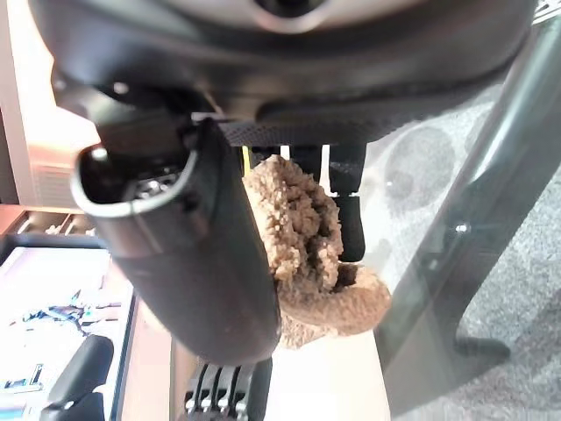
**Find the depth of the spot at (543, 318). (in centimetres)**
Maybe 17.0 centimetres.

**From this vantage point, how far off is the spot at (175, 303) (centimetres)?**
Estimated at 6.2 centimetres.

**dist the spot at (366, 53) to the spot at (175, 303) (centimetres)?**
Roughly 6.5 centimetres in a straight line.

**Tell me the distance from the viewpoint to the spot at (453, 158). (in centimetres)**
It's roughly 23.8 centimetres from the lens.

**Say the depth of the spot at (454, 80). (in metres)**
Roughly 0.051 metres from the viewpoint.

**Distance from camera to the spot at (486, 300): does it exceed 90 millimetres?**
Yes.

